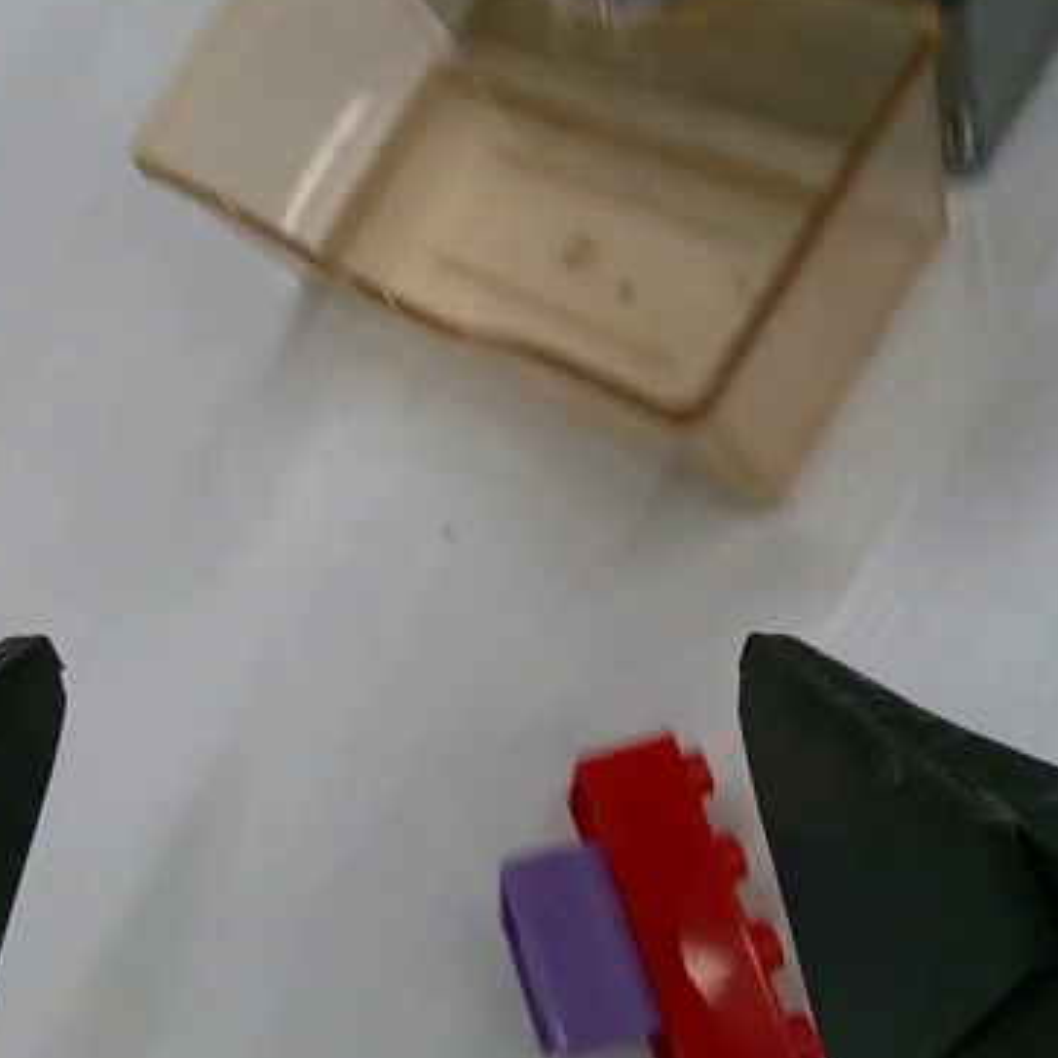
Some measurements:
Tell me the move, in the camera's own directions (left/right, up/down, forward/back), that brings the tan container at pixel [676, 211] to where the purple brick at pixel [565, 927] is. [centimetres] left 3.4 / down 14.2 / back 7.3
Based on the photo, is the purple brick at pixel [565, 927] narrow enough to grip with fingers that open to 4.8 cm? yes
